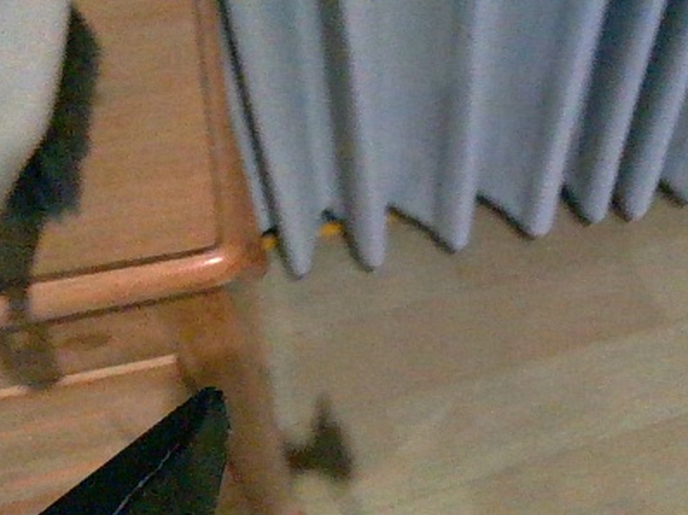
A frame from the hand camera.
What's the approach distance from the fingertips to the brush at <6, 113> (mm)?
approx. 237mm
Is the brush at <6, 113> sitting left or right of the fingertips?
left
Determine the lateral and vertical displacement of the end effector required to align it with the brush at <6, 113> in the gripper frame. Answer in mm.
left 216mm, down 31mm
